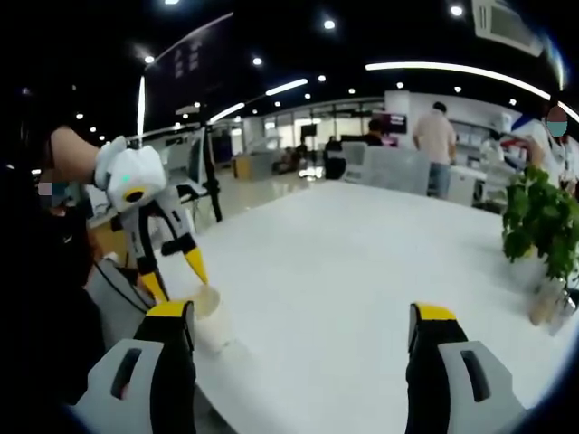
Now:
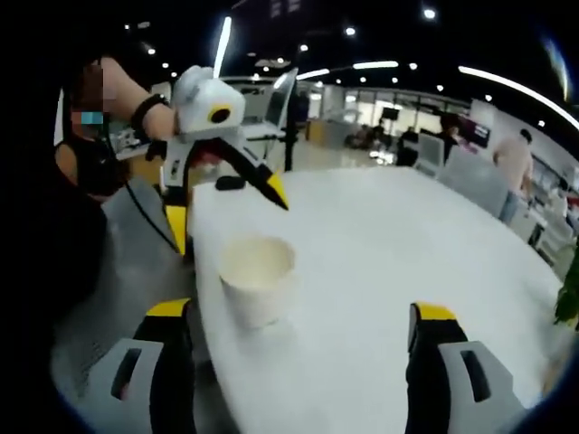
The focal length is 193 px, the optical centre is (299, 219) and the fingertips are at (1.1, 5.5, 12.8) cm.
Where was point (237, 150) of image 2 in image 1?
[167, 217]
